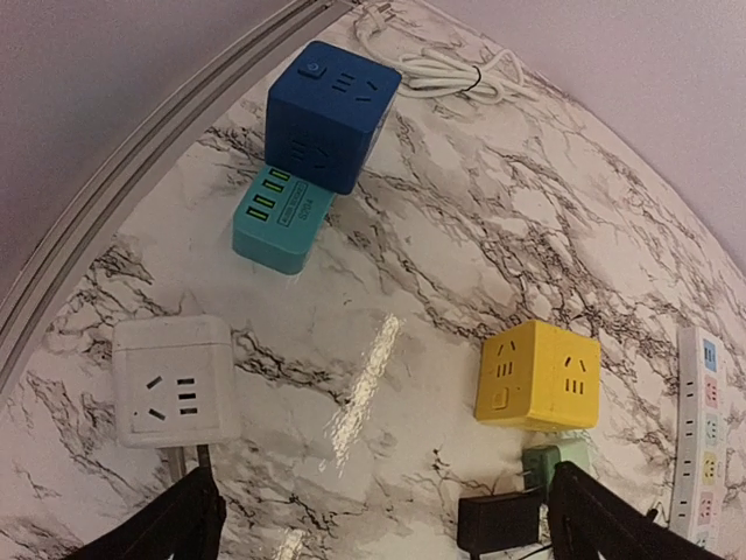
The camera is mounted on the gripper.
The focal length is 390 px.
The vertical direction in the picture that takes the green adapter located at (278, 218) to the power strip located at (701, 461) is down.
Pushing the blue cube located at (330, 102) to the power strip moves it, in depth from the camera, farther
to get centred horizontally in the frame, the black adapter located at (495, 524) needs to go left.
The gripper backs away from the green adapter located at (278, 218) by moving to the right.
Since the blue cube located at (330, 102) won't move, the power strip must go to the left in the image to meet it.
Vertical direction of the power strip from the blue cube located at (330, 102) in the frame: down
